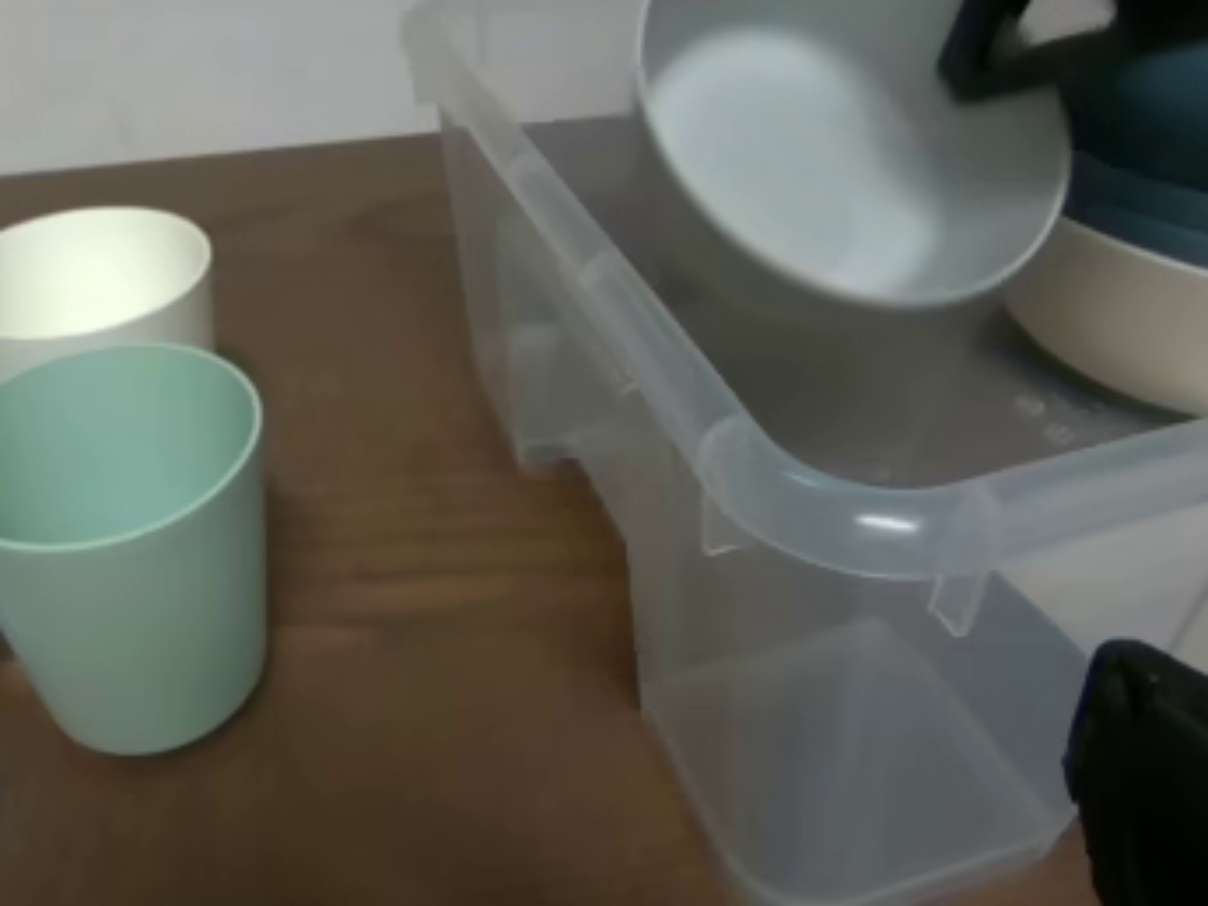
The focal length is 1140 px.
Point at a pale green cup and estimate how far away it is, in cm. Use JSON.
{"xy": [96, 459], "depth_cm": 30.8}
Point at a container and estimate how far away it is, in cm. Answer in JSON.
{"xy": [905, 512], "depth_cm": 16.3}
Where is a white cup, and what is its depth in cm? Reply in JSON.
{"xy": [89, 281], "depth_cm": 36.5}
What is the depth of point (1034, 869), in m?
0.25
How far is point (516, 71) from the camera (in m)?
0.39
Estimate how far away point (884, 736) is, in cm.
20.5
